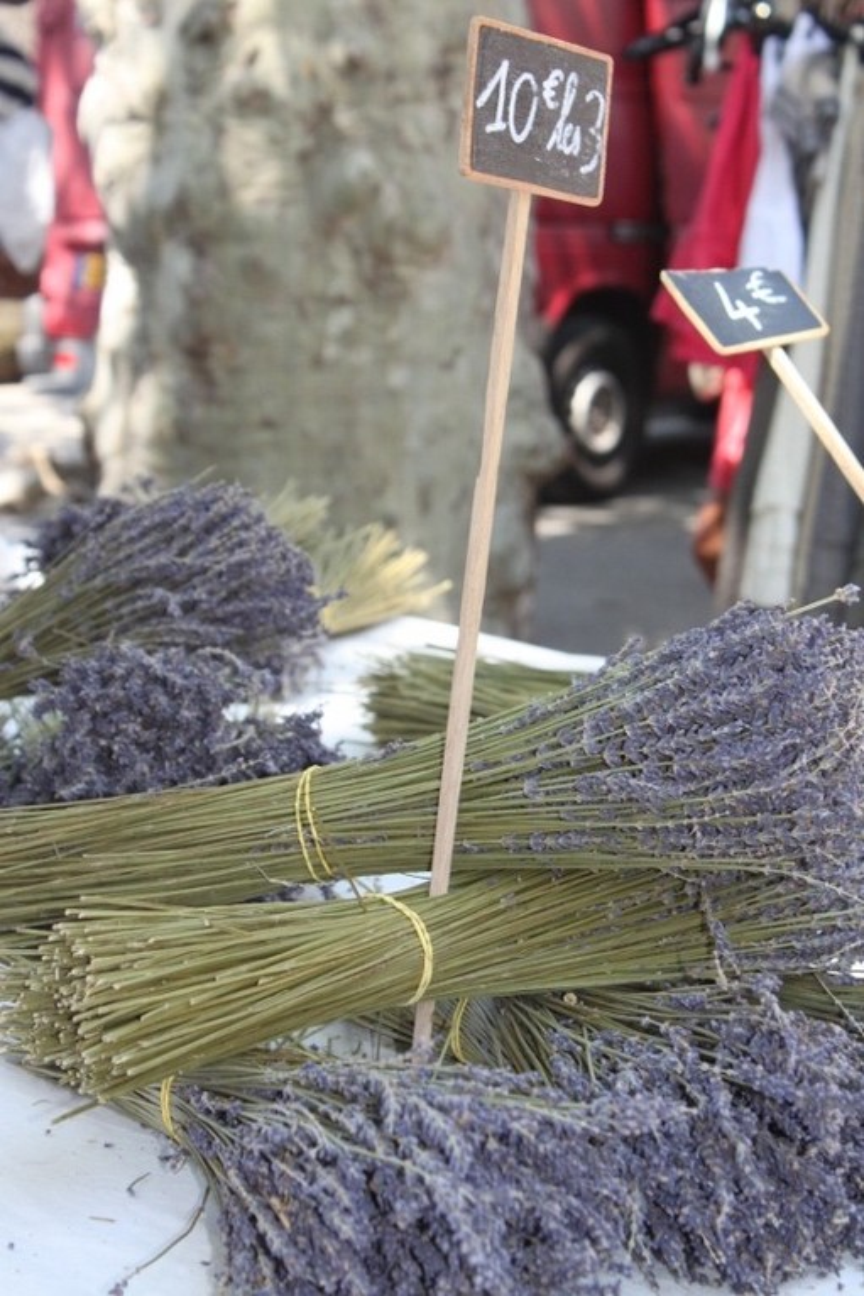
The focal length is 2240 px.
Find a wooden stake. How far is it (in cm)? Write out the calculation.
Pixel: (475, 562)
Opposite edges: (421, 1043), (523, 190)
Size in the image = sqrt((523 - 421)^2 + (1043 - 190)^2) = 859 px
True size: about 35.4 cm
Depth = focal length * true size / size in the image = 2240 * 35.4 / 859 = 92.3 cm
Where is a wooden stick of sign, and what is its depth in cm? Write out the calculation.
Pixel: (558, 163)
Opposite edges: (415, 1043), (541, 44)
Size in the image = sqrt((541 - 415)^2 + (1043 - 44)^2) = 1007 px
True size: about 41.5 cm
Depth = focal length * true size / size in the image = 2240 * 41.5 / 1007 = 92.3 cm
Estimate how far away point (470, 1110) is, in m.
0.846
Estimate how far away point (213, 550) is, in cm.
113.1
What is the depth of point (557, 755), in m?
0.916
